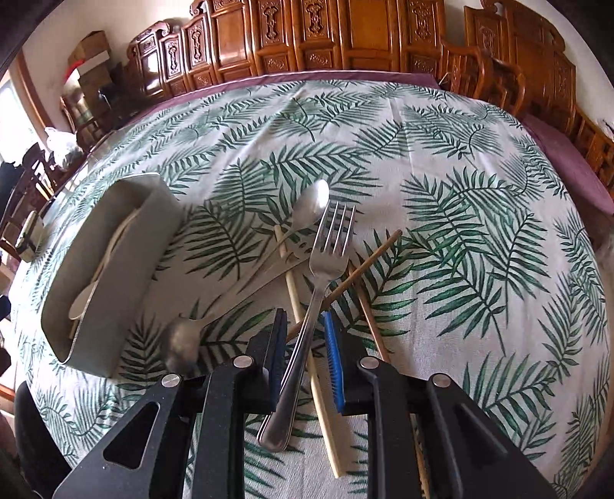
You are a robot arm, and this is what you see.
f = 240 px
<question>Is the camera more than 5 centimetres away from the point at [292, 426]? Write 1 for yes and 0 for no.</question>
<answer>1</answer>
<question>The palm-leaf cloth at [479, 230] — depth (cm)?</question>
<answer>17.1 centimetres</answer>
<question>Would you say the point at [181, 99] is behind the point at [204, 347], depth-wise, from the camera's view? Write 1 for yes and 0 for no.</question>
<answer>1</answer>
